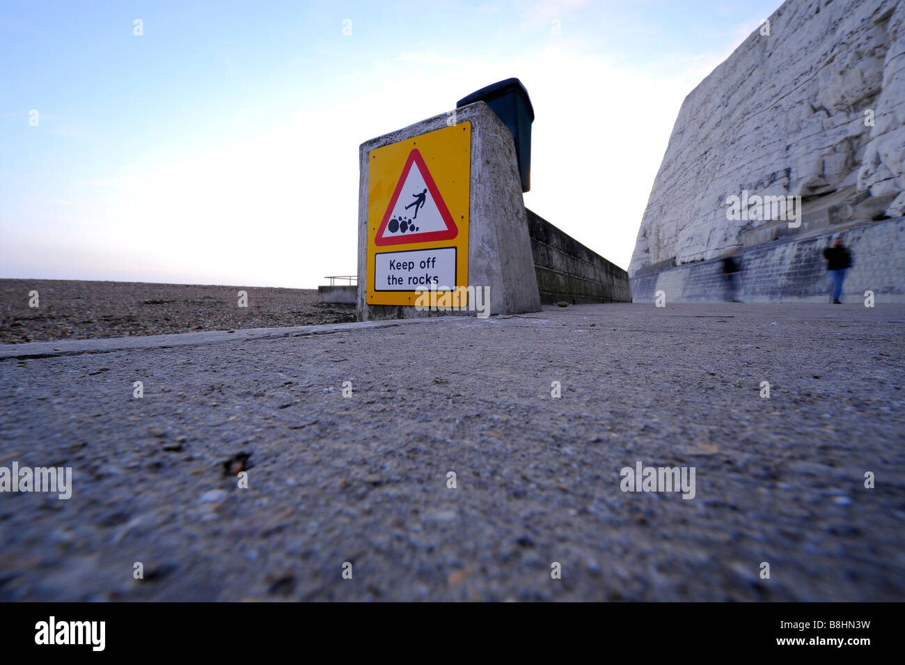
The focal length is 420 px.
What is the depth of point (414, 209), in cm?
198.6
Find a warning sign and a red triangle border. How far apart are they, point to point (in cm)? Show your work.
Warning sign: at (419, 216), depth ≈ 197.3 cm
Red triangle border: at (436, 200), depth ≈ 193.8 cm
Difference across the image ≈ 10.5 cm
Depth difference = 197.3 - 193.8 = 3.5 cm
Distance = sqrt(difference across the image^2 + depth difference^2) = sqrt(10.5^2 + 3.5^2) = 11.1 cm
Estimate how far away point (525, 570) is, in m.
0.554
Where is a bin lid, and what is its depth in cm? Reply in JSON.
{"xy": [498, 93], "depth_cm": 235.0}
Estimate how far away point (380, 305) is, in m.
2.108
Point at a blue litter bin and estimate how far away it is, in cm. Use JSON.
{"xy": [512, 117], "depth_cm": 233.7}
